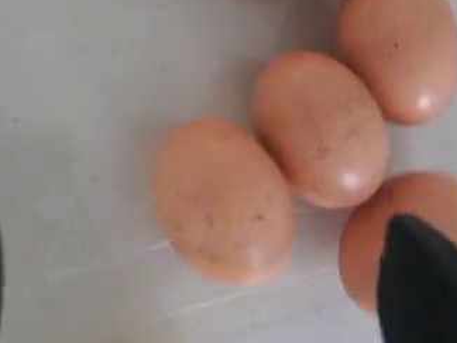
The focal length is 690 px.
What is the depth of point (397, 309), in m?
0.112
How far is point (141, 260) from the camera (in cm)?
24.6
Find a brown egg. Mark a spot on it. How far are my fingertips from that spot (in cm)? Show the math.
Where the fingertips would meet: pixel (196, 262), depth ≈ 12.0 cm
Brown egg: pixel (224, 211), depth ≈ 20.9 cm
Ahead = object depth - fingertip depth = 20.9 - 12.0 = 8.9 cm
Right of the fingertips ≈ 0.8 cm
Down from the fingertips ≈ 0.8 cm
Distance = sqrt(ahead^2 + right^2 + down^2) = sqrt(8.9^2 + 0.8^2 + 0.8^2) = 9.0 cm
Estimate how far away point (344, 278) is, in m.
0.244
